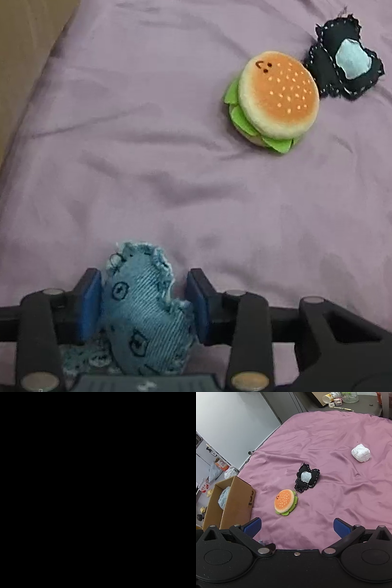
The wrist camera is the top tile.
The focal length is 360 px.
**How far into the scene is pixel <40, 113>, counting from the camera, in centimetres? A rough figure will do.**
The camera is separated from pixel <40, 113> by 17 centimetres.

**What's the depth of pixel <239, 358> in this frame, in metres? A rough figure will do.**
The distance between the lens and pixel <239, 358> is 0.07 metres.

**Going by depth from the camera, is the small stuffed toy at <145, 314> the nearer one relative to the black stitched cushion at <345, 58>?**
Yes.

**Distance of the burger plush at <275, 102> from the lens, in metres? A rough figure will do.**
The burger plush at <275, 102> appears at a camera distance of 0.18 metres.

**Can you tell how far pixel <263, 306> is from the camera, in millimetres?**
The camera sees pixel <263, 306> at a depth of 95 millimetres.

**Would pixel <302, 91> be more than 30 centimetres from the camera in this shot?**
No.

